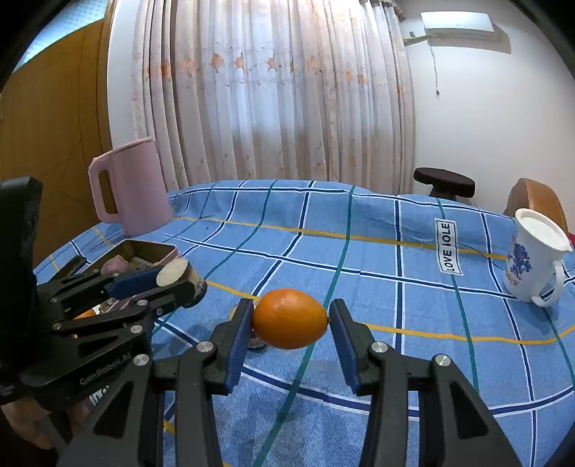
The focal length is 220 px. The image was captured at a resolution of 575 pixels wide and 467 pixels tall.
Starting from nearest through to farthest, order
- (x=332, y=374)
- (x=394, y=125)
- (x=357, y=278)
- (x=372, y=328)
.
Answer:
1. (x=332, y=374)
2. (x=372, y=328)
3. (x=357, y=278)
4. (x=394, y=125)

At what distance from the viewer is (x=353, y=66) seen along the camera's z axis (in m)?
1.211

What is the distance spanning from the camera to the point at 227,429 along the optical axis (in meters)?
0.111

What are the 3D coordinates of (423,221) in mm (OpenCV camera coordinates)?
(197, -38, 282)

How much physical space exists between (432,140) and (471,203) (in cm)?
77.2

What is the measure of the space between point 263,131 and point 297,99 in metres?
0.318

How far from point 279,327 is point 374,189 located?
202.3cm

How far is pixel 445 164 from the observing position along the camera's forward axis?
1797mm

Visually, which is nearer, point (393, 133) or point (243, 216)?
point (243, 216)

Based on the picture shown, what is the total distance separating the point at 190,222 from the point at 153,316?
1.201 feet

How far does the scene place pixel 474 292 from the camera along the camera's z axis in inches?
7.66

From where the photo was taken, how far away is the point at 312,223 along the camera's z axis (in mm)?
353

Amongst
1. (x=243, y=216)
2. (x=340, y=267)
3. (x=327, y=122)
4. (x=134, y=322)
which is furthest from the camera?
(x=327, y=122)

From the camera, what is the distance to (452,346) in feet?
0.471

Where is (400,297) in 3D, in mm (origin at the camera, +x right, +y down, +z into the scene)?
(118, 54, 210)

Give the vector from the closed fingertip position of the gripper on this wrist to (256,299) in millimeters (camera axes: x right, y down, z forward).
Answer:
(-37, 19, 101)

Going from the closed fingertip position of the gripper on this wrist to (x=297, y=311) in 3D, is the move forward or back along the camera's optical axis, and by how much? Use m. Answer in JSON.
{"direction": "back", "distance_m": 0.023}

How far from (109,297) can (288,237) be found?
0.871 feet

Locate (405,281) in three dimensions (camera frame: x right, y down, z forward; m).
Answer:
(0.136, 0.040, 0.231)

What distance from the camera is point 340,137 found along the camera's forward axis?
55.51 inches

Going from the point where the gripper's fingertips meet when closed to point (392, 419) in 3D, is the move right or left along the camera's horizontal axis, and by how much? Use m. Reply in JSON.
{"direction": "right", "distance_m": 0.026}

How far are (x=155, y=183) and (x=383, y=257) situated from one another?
48.6 centimetres

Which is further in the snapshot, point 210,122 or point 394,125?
point 394,125

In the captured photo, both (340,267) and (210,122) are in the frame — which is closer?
(340,267)

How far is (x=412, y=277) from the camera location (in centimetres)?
23.5

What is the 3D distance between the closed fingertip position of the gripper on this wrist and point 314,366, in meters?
0.067

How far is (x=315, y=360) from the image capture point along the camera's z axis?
162 mm
